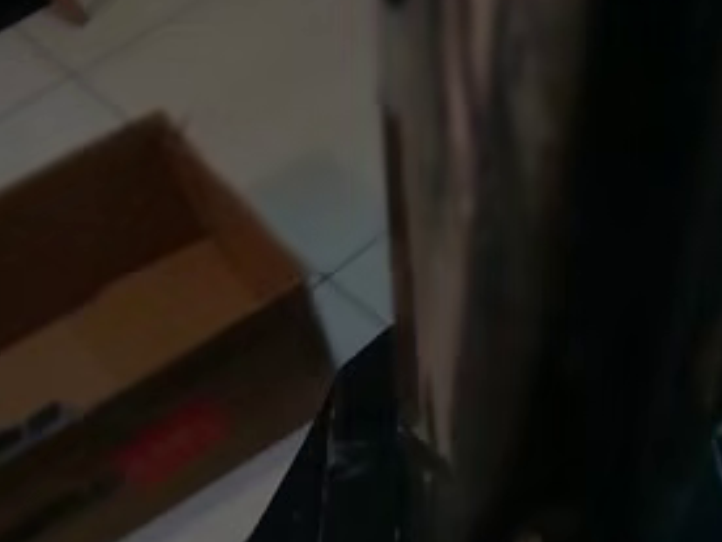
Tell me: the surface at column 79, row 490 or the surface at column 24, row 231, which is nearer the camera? The surface at column 79, row 490.
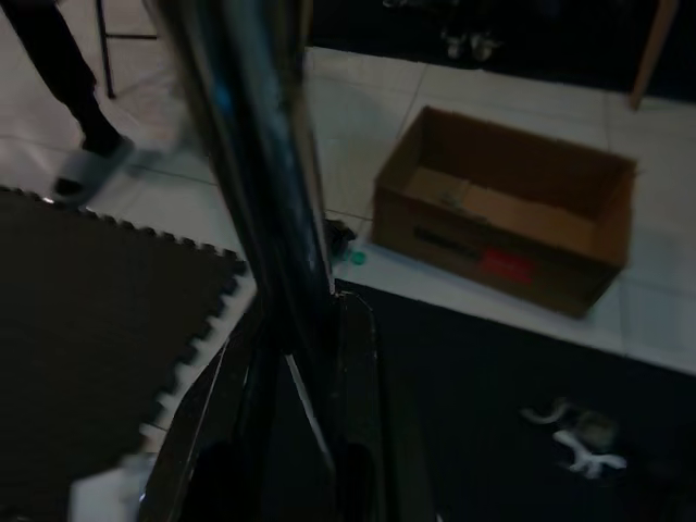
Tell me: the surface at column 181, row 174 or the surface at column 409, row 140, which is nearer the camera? The surface at column 409, row 140.
